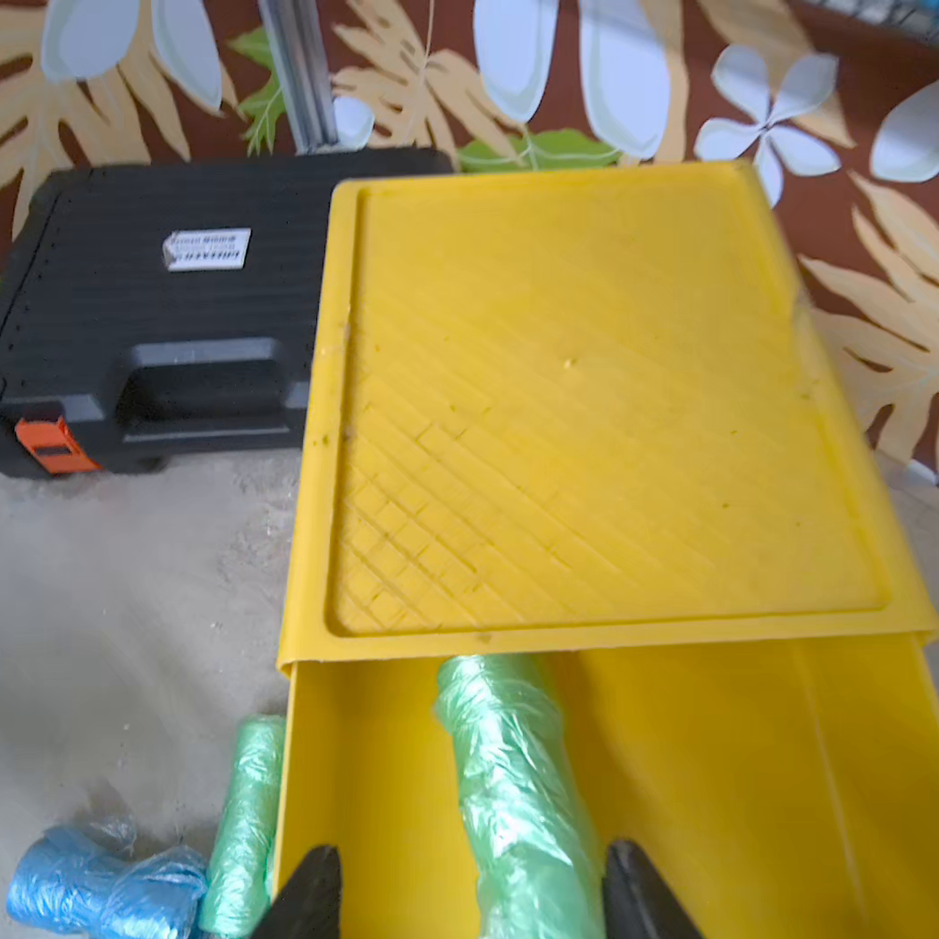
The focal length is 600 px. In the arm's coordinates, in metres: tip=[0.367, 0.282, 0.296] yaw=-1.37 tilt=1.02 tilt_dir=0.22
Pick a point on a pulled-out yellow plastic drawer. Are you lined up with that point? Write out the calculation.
Pulled-out yellow plastic drawer: at (822, 836)
Where the gripper would land if lowered straight down: (481, 905)
Error right in the image ~ 0.118 m
Error up in the image ~ 0.021 m
Image right, in the arm's axes = (cos(yaw), sin(yaw)) = (cos(-1.37), sin(-1.37)) = (0.199, -0.980)
Image up, in the arm's axes = (-sin(yaw), cos(yaw)) = (0.980, 0.199)
Move = error right * image right + error up * image up = 0.118 * (0.199, -0.980) + 0.021 * (0.980, 0.199) = (0.044, -0.111) m
Goal = tip + move = (0.367, 0.282) + (0.044, -0.111) = (0.411, 0.171) m
Distance to move = sqrt(0.044**2 + (-0.111)**2) = 0.119 m
Lined up (within 0.02 m)? 0.119 >= 0.02, so no
